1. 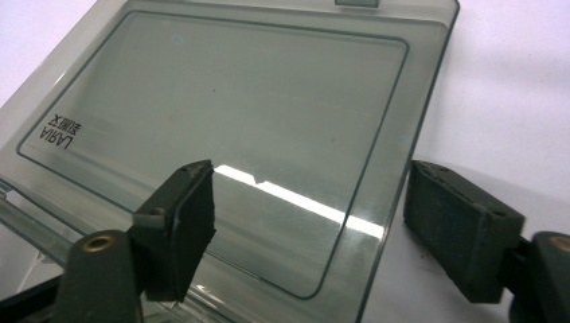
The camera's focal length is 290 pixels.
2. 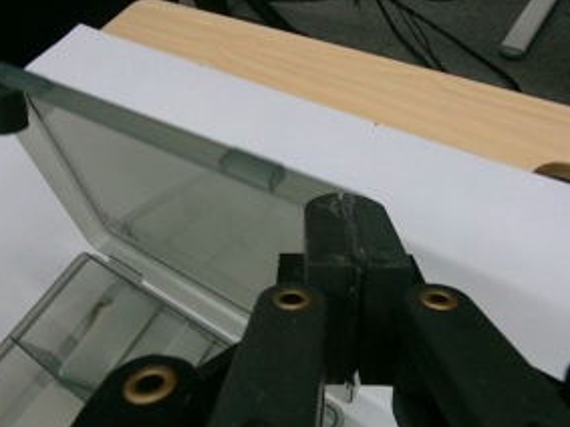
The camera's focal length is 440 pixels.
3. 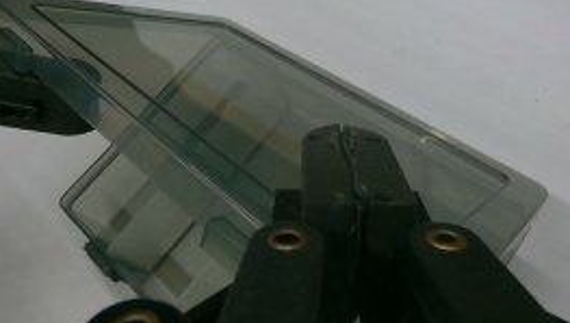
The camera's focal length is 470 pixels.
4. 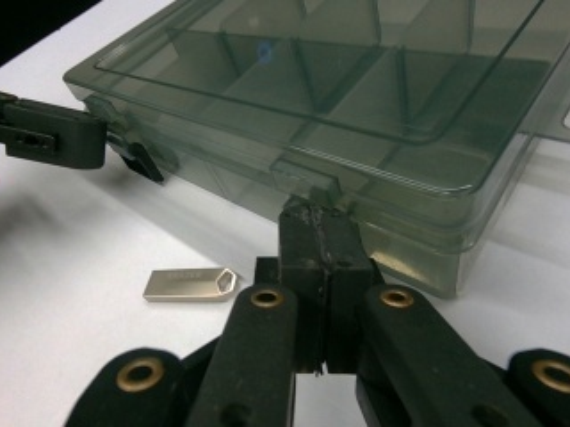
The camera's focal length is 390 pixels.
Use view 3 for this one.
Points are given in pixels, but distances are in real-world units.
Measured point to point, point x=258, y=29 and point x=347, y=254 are 0.275 m apart.
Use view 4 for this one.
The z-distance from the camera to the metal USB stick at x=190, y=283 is 0.144 m.
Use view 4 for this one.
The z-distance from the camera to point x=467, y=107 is 0.097 m.
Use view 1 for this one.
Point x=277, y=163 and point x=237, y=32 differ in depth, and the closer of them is point x=277, y=163.
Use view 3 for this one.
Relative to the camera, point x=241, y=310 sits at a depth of 0.056 m.
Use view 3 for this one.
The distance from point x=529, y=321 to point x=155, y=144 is 0.094 m.
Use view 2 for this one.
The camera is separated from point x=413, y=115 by 0.381 m.
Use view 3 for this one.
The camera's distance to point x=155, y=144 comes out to 0.121 m.
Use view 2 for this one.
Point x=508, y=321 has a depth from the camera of 0.254 m.
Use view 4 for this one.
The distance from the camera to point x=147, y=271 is 0.161 m.
